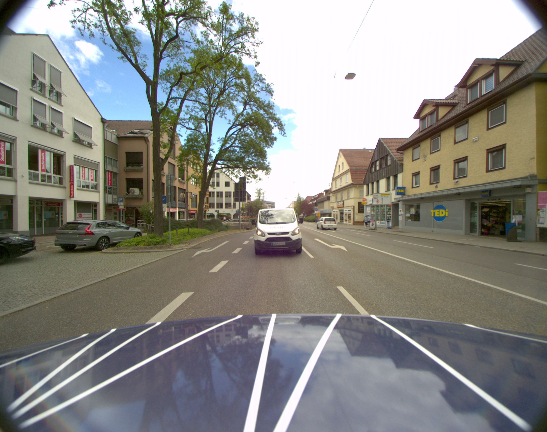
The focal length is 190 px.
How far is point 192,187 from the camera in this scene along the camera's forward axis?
35.9 meters

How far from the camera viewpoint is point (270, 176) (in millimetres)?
18626

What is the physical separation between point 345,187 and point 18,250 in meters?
37.3

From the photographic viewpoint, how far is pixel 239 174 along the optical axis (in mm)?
23201

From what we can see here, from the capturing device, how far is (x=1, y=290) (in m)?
4.94

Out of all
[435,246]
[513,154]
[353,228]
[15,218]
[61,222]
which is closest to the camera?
[435,246]

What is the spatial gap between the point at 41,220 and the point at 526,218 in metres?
35.3

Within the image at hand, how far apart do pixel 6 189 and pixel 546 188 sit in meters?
32.2

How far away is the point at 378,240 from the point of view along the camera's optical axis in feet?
41.3

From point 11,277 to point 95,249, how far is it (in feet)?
13.3

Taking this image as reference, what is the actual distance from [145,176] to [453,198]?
1223 inches

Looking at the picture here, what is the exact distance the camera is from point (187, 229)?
1624 cm

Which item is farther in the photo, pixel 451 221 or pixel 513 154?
pixel 451 221

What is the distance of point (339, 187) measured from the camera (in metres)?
41.1

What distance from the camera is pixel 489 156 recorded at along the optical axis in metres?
12.4

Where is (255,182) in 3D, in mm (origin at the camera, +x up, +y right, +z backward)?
(3869, -2019, -20776)

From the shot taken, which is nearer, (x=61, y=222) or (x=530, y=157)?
(x=530, y=157)

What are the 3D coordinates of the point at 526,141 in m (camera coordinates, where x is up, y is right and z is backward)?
(4.23, 13.81, -10.54)

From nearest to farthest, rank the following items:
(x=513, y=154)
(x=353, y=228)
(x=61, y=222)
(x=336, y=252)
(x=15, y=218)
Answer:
1. (x=336, y=252)
2. (x=513, y=154)
3. (x=15, y=218)
4. (x=61, y=222)
5. (x=353, y=228)

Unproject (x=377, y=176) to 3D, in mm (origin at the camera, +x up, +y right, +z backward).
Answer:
(5552, 13724, -25603)

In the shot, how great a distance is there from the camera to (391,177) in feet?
75.8

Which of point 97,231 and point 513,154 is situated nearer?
point 97,231

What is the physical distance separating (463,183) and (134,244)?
22.0m
